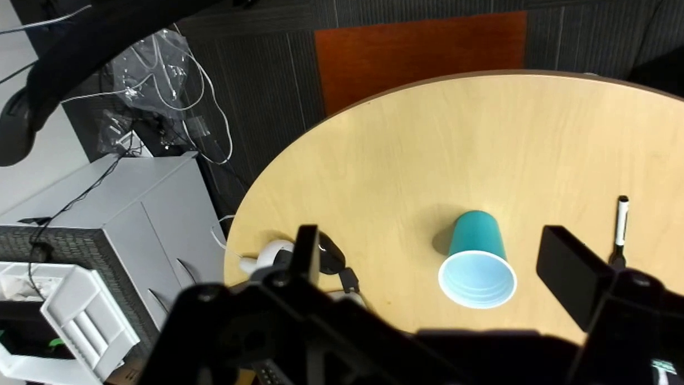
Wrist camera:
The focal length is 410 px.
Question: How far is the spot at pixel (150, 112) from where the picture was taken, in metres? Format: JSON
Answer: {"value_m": 1.62}

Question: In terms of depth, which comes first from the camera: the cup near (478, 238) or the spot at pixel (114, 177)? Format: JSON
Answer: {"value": "cup near (478, 238)"}

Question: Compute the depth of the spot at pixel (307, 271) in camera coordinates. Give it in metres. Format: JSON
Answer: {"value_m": 0.13}

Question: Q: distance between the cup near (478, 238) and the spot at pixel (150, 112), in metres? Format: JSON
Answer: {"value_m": 1.48}

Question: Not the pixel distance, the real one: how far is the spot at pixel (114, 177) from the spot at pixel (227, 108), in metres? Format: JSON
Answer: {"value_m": 0.49}

